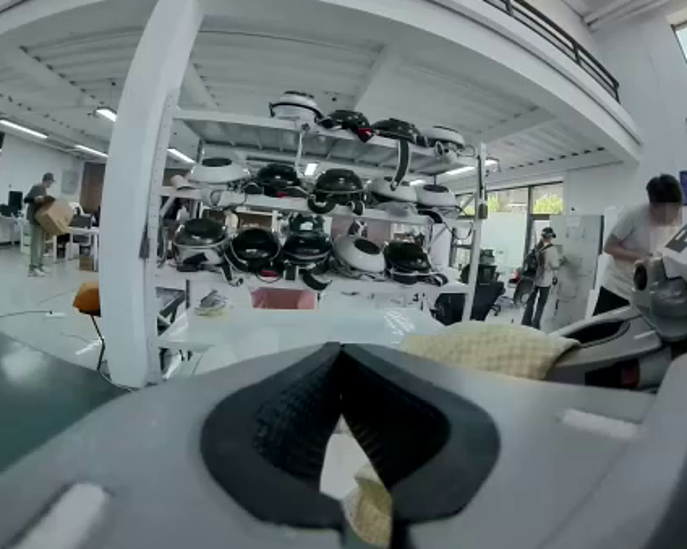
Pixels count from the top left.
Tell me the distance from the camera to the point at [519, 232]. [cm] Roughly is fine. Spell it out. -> Four hundred forty-seven centimetres.
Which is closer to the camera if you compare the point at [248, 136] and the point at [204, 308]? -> The point at [248, 136].
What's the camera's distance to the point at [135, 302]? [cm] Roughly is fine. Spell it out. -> One hundred three centimetres.
